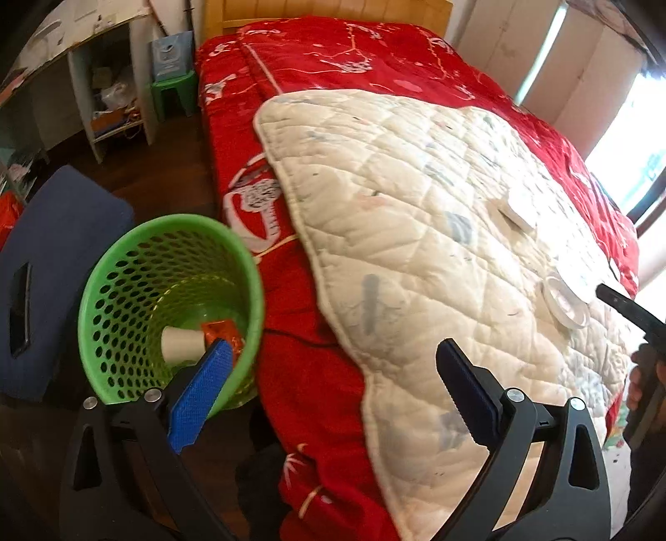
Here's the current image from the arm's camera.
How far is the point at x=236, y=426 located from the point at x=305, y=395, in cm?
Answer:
49.5cm
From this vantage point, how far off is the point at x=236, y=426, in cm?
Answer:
54.0cm
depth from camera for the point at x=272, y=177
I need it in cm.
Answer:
33.8cm
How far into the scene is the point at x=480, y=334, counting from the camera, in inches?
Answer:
7.3in
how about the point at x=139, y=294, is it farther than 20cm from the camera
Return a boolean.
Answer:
true
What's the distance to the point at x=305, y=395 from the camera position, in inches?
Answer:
8.4in
